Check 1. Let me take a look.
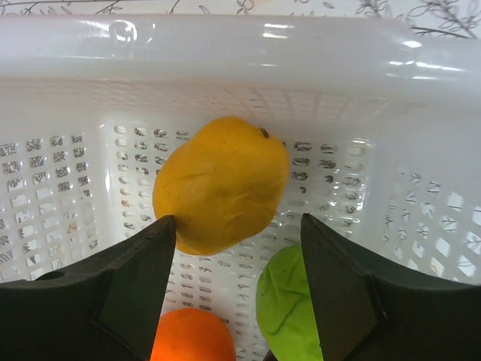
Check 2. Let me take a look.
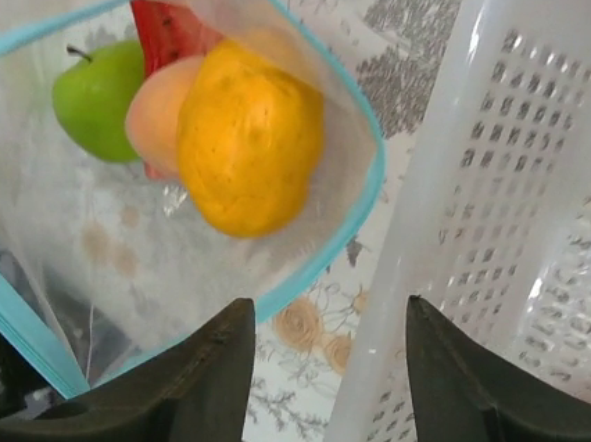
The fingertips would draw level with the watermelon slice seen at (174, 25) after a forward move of 21.8 centimeters.
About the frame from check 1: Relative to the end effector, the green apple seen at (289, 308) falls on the right.
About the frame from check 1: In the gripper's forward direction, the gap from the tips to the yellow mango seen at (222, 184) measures 0.5 centimeters.
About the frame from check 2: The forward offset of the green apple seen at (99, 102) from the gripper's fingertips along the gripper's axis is 19.8 centimeters.
